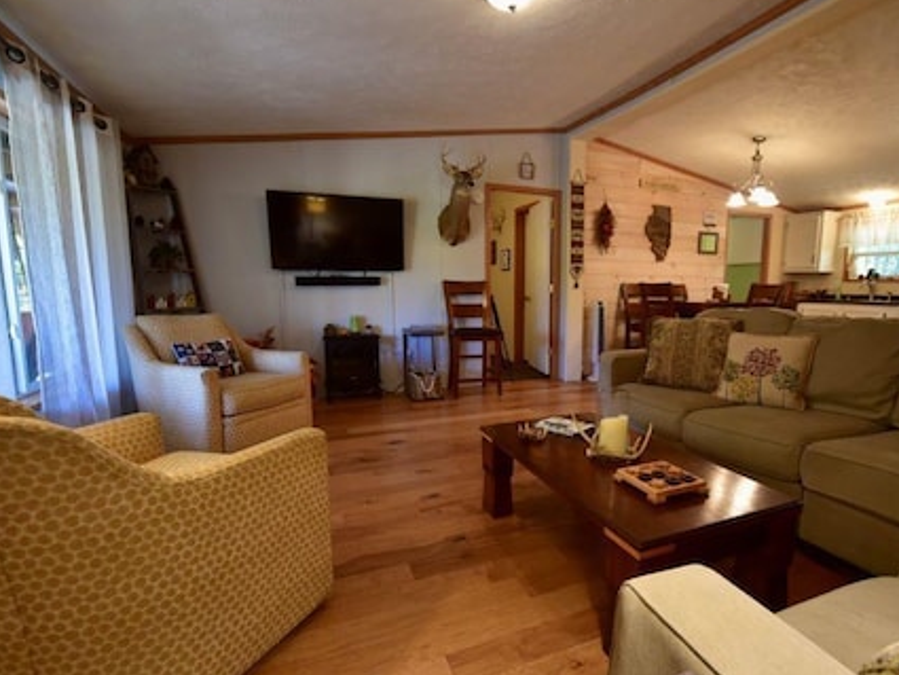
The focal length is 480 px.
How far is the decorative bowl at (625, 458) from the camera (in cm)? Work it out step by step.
Endpoints: (585, 451), (651, 441)
Physical size ≈ 23.0 cm
Apparent size = sqrt((651 - 585)^2 + (451 - 441)^2) = 67 px
Depth = focal length * physical size / apparent size = 480 * 23.0 / 67 = 164.8 cm
